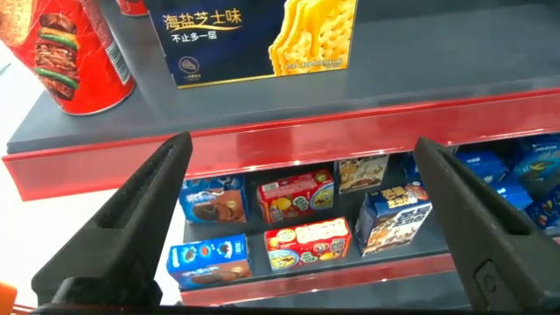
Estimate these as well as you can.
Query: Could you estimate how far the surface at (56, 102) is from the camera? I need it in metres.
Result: approximately 0.225 m
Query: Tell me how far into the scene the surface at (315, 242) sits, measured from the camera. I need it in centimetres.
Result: approximately 46.6 cm
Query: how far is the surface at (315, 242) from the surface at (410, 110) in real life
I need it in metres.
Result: approximately 0.303 m
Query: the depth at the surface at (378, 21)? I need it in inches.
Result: approximately 12.1 in
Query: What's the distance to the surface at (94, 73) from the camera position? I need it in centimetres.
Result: approximately 21.2 cm
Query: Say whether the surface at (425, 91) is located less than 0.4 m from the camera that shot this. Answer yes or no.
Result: yes
